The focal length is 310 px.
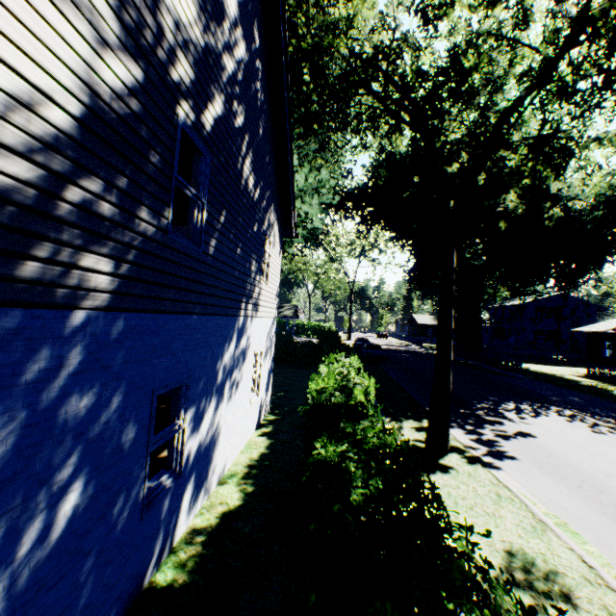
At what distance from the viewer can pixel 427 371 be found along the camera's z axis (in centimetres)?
2544

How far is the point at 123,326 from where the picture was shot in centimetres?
319

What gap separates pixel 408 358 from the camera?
3425cm

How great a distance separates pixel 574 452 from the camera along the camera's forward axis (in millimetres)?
9664

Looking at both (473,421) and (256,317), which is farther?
(473,421)

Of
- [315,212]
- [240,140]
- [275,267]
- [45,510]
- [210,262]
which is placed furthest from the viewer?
[315,212]

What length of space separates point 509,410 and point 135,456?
1601cm

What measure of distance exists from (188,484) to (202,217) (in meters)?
4.33

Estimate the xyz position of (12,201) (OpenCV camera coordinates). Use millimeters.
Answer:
(-1942, -700, 2027)

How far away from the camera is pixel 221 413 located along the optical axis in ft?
21.0

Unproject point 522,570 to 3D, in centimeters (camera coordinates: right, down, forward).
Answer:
(317, 388, 456)

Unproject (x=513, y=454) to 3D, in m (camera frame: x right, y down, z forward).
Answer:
(6.12, 4.37, 9.18)

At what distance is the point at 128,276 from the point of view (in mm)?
3213

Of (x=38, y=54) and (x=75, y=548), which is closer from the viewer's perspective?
(x=38, y=54)

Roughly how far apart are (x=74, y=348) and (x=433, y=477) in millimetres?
7609

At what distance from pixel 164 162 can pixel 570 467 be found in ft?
39.3

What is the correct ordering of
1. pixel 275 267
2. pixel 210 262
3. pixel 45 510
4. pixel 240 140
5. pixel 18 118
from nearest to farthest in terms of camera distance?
1. pixel 18 118
2. pixel 45 510
3. pixel 210 262
4. pixel 240 140
5. pixel 275 267

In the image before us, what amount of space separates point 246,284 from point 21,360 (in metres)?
5.50

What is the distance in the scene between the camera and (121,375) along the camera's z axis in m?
3.22

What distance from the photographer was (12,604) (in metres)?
2.21

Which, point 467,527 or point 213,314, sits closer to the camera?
point 467,527

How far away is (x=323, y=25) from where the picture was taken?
38.8 feet

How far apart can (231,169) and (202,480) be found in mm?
5849
